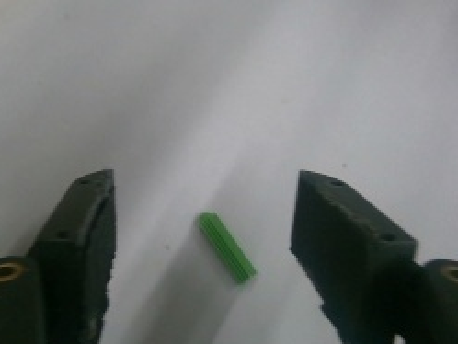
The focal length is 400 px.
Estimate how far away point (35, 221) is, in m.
0.136
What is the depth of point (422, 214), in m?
0.146
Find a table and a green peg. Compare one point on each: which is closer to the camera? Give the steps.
Table: pixel (352, 67), depth ≈ 16.9 cm
Green peg: pixel (227, 247), depth ≈ 13.4 cm
Compare the depths: 13.4 < 16.9
Answer: green peg
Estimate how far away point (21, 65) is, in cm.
15.8
